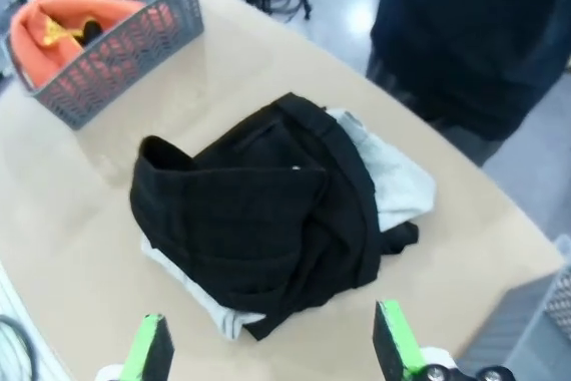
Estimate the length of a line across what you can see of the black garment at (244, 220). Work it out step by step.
True size ≈ 21.8 cm
Endpoints: (181, 268), (350, 141)
Size in the image = sqrt((350 - 181)^2 + (268 - 141)^2) = 211 px
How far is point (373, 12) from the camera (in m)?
1.647
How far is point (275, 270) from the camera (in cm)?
31.1
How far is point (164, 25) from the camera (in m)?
0.469
